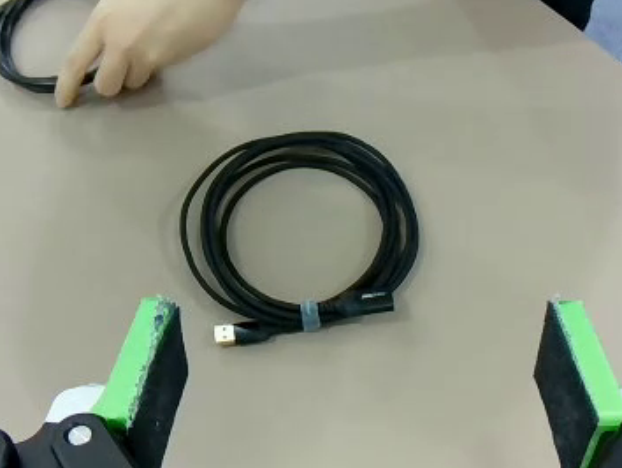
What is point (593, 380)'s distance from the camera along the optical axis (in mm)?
106

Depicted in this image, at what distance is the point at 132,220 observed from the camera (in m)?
0.443

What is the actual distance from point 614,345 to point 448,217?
0.150 metres

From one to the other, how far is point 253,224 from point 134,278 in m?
0.091

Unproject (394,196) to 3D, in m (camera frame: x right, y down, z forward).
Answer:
(0.059, -0.026, 0.444)

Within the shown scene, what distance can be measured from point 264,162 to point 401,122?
11.2 cm

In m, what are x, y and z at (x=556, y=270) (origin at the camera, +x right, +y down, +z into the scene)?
(0.174, 0.027, 0.429)

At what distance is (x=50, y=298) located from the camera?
416 mm

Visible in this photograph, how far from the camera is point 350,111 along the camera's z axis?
48.7cm

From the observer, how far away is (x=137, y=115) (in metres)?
0.485

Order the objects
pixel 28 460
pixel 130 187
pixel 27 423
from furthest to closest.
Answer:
1. pixel 130 187
2. pixel 27 423
3. pixel 28 460

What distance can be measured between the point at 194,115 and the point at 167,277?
0.135 meters

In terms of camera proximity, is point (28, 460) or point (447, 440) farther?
point (447, 440)

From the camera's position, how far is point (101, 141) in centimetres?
47.4

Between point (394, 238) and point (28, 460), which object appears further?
point (394, 238)

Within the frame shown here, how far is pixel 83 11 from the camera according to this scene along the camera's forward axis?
0.538 metres

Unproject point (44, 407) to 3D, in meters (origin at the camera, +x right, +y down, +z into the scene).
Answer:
(-0.174, 0.114, 0.382)

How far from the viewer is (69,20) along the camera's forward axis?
1.750 feet

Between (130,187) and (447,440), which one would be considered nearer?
(447,440)

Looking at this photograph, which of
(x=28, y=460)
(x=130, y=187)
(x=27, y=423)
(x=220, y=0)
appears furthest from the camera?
(x=130, y=187)

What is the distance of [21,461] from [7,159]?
0.429 metres

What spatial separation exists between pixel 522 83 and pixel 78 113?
1.208 ft

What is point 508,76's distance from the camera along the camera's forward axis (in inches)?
19.95
